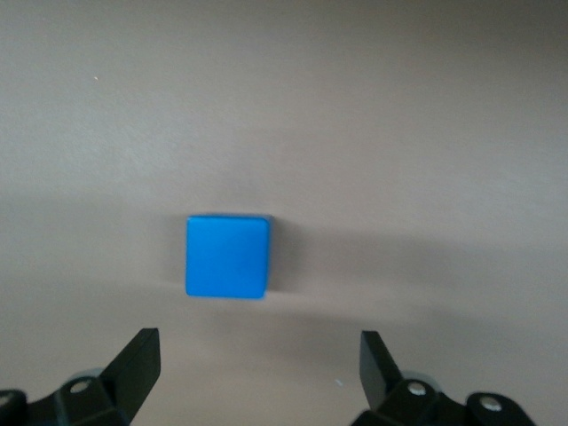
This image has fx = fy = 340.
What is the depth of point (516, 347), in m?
0.259
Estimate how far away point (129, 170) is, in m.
0.253
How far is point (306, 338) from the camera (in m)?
0.260
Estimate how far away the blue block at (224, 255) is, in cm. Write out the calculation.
Real size: about 5.0 cm
Edge pixels: (186, 254), (269, 258)
Apparent size = sqrt((269 - 186)^2 + (258 - 254)^2) = 83 px
Depth = focal length * real size / apparent size = 340 * 5.0 / 83 = 20.5 cm
